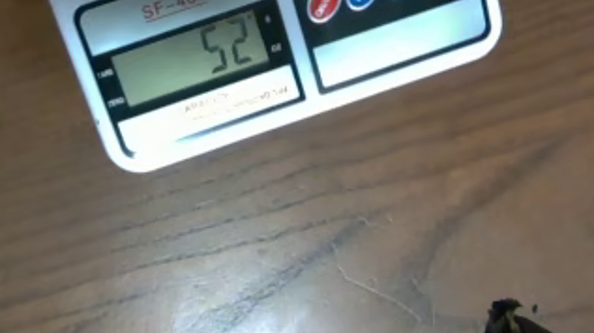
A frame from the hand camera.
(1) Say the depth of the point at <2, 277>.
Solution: roughly 220 mm
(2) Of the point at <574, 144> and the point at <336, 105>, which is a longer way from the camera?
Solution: the point at <574, 144>
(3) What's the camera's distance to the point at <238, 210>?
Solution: roughly 235 mm
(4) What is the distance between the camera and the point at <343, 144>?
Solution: roughly 240 mm
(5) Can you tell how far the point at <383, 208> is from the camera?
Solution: roughly 247 mm
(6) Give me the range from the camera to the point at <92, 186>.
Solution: roughly 223 mm
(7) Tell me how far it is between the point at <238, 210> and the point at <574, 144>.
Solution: roughly 138 mm
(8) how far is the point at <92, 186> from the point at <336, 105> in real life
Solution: roughly 95 mm
